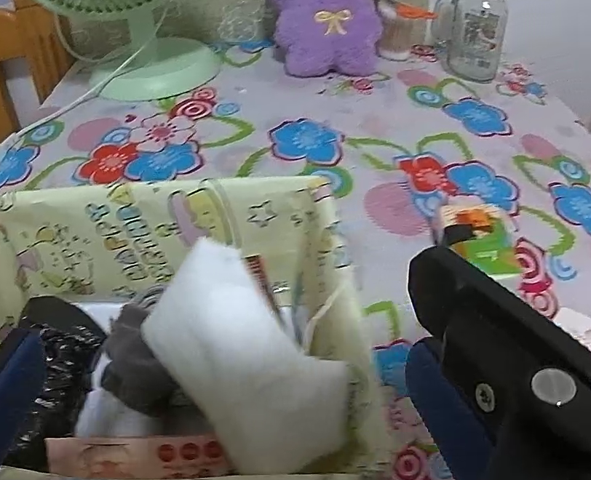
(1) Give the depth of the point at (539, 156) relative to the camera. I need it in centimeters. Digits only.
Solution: 43.0
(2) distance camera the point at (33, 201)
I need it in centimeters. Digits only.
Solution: 20.7
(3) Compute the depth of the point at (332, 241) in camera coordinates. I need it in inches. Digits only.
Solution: 7.6
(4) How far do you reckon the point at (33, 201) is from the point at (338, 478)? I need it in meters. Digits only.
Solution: 0.197
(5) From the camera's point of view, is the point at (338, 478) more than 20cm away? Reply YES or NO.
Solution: NO
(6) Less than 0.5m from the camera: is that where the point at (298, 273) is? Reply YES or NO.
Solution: YES
